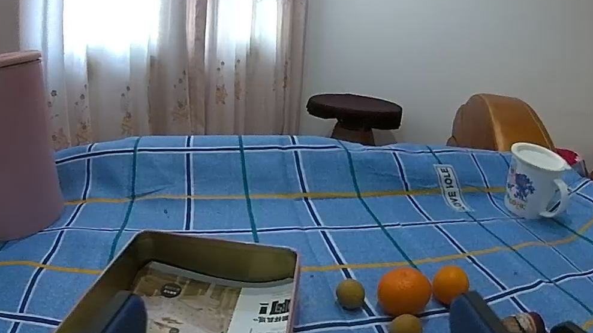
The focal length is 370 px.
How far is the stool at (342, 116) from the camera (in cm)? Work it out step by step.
Physical size ≈ 57.9 cm
Opposite edges: (307, 112), (400, 125)
Size in pixels = √((400 - 307)² + (125 - 112)²) = 94 px
Depth = focal length · physical size / size in pixels = 370 · 57.9 / 94 = 227.9 cm
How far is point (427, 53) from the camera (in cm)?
234.1
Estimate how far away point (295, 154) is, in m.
0.526
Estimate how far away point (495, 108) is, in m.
1.411
